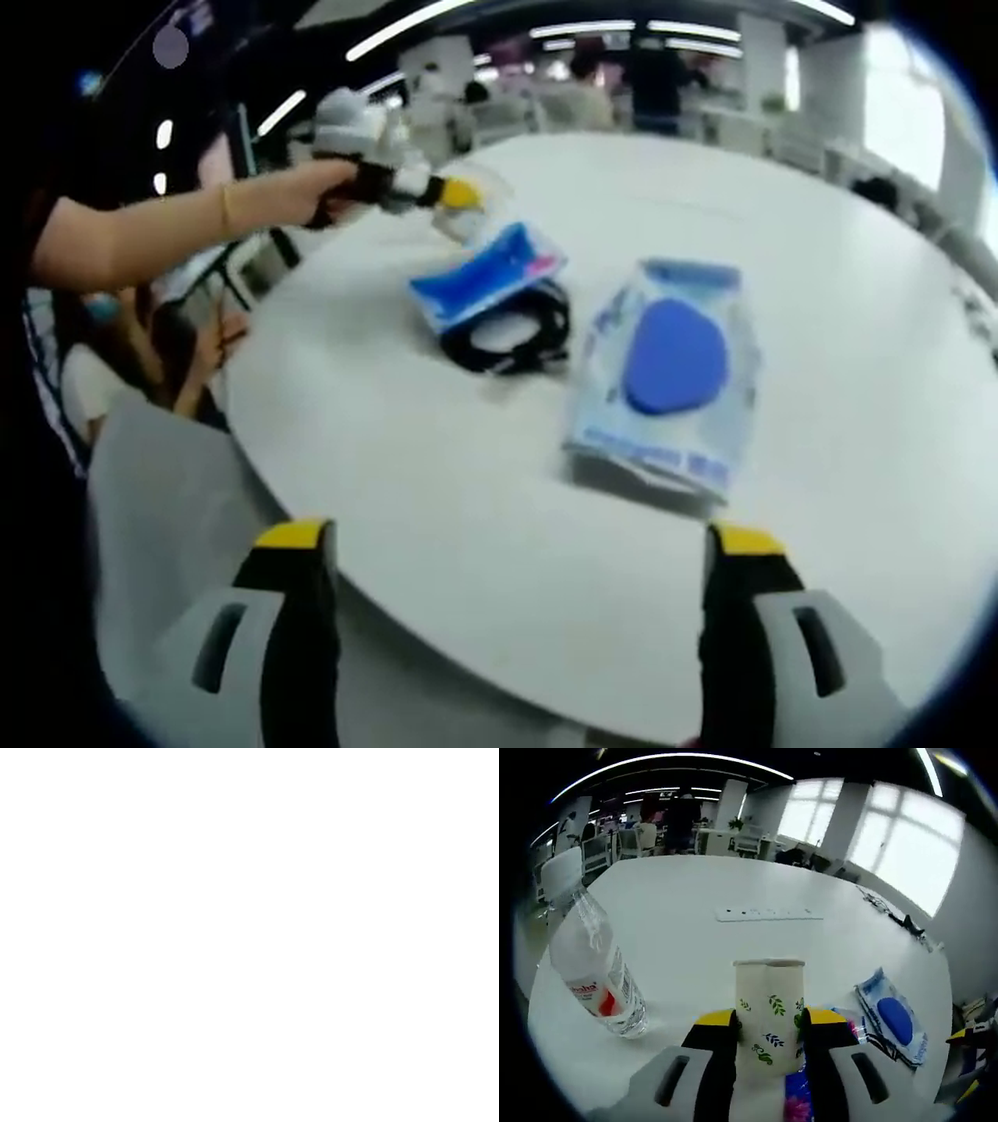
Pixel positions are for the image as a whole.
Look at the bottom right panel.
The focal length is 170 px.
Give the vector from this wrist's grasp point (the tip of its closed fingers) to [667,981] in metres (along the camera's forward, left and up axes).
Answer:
(0.060, 0.124, -0.003)

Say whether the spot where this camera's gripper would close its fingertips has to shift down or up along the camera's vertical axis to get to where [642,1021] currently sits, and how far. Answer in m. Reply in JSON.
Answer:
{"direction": "down", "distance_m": 0.033}

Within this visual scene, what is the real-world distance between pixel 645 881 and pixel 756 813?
18.835ft

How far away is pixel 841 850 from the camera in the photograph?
234.1 cm

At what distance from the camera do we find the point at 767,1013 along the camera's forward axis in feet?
0.278

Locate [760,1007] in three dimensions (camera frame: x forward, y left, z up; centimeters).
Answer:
(8.6, 0.2, -3.7)

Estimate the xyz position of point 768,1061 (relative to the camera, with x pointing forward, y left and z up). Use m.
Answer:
(0.082, -0.002, -0.074)

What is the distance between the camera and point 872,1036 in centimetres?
16.8

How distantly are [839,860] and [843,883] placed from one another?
809 mm

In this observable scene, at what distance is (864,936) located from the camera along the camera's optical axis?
0.448m

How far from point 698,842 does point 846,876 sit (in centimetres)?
240.2

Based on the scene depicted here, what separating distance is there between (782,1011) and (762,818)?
5680 millimetres

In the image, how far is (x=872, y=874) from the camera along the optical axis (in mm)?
1970

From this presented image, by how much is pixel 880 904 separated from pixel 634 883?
1.259 metres

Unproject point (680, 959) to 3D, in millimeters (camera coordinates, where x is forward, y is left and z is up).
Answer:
(218, 122, -28)

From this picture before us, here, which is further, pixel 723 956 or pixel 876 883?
pixel 876 883

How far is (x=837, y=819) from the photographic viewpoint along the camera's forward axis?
2235mm

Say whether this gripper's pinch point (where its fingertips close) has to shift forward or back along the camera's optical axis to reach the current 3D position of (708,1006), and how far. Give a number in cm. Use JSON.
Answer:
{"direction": "forward", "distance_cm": 5.4}

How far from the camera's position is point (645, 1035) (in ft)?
0.399

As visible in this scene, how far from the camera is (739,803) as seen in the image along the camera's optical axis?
12.552ft

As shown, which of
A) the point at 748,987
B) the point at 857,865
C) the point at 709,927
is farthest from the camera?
the point at 857,865

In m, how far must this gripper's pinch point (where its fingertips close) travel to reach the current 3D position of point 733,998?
0.084

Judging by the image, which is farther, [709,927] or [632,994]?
[709,927]

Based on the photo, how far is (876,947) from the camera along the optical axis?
0.419m

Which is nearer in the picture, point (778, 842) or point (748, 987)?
point (748, 987)

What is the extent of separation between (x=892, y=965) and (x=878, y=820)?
2738 millimetres

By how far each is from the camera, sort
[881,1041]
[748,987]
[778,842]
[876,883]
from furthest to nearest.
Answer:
[778,842], [876,883], [881,1041], [748,987]
